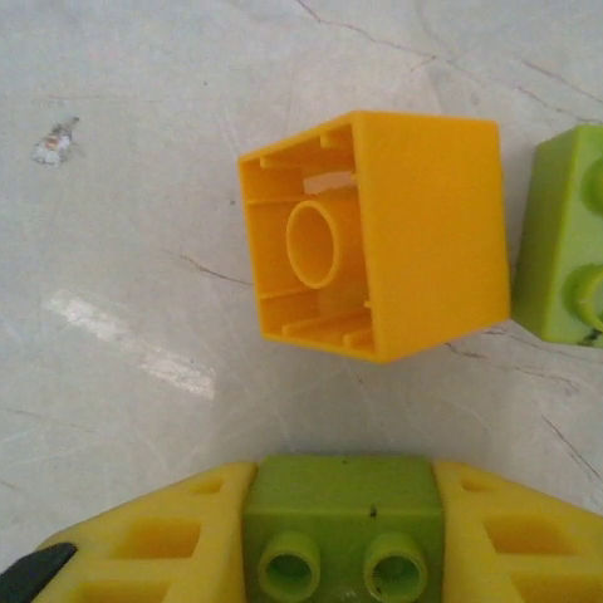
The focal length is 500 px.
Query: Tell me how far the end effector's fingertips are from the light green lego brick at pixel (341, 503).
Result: approximately 1.6 cm
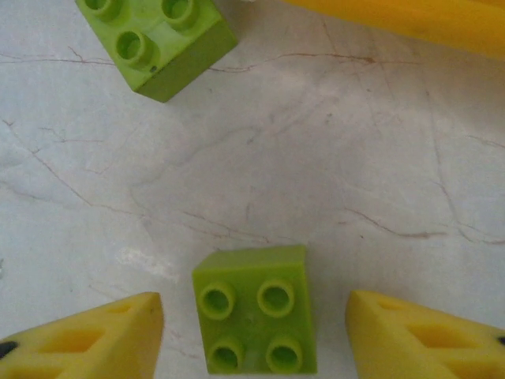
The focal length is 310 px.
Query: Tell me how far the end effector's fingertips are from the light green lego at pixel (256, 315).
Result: approximately 0.9 cm
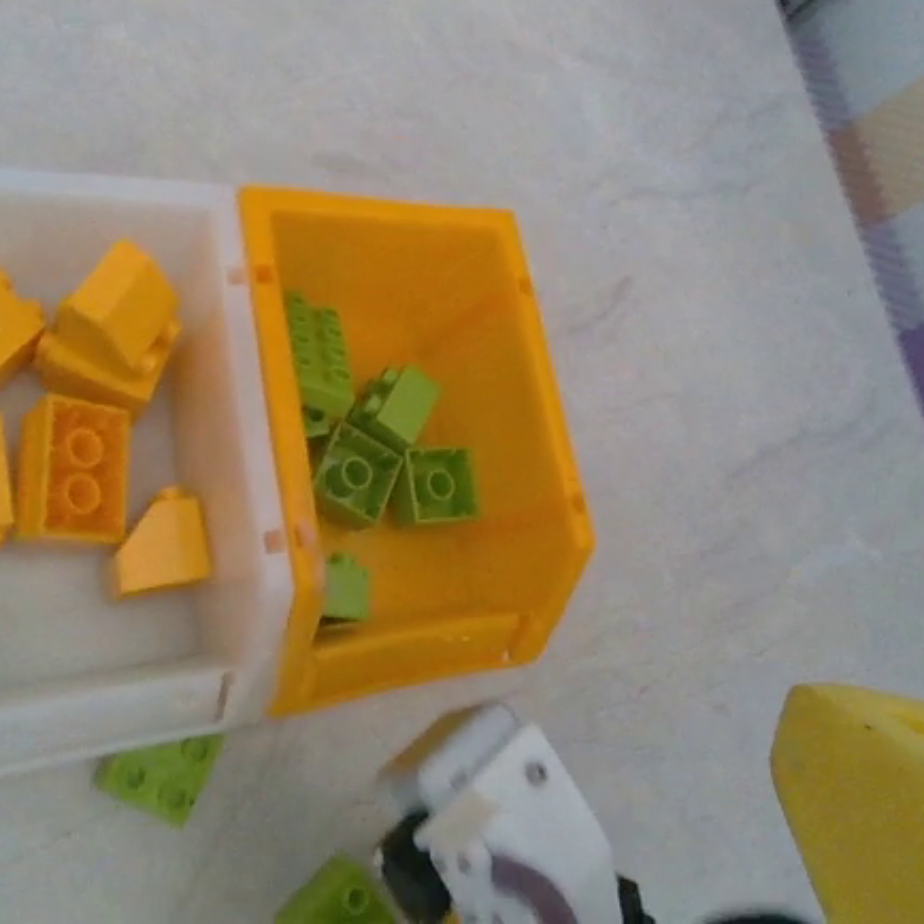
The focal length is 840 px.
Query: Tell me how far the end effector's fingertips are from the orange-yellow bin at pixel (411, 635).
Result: approximately 21.8 cm
